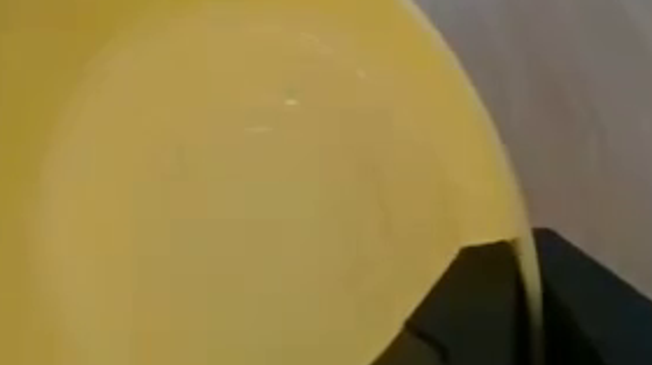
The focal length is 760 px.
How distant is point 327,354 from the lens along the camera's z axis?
131 millimetres

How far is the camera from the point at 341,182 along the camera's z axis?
0.127 m

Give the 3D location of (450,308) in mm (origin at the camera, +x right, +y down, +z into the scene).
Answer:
(13, 13, 80)

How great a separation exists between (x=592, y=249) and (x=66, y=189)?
96mm

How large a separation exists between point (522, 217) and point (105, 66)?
0.268 ft

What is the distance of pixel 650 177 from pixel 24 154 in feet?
0.366

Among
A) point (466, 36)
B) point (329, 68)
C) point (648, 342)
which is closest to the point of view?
point (648, 342)

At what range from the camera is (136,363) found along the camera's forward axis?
0.477 ft

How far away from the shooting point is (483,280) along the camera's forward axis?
0.285ft

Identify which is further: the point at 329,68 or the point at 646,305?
the point at 329,68

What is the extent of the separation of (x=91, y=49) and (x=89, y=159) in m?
0.021

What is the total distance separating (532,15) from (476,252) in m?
0.062

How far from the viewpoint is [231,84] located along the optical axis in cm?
13.1

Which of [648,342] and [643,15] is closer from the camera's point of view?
[648,342]

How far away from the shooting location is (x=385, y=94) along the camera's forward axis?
0.119 metres

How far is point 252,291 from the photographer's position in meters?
0.136

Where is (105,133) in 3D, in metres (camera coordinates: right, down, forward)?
(-0.039, -0.009, 0.142)

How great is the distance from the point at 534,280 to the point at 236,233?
0.206 ft

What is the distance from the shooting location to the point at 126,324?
0.477ft

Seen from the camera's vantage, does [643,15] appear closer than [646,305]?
No

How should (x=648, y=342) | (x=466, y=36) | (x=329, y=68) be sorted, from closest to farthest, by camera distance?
(x=648, y=342), (x=329, y=68), (x=466, y=36)

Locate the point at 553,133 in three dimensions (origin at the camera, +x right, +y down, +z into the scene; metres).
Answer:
(0.041, -0.009, 0.134)

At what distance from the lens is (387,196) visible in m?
0.123
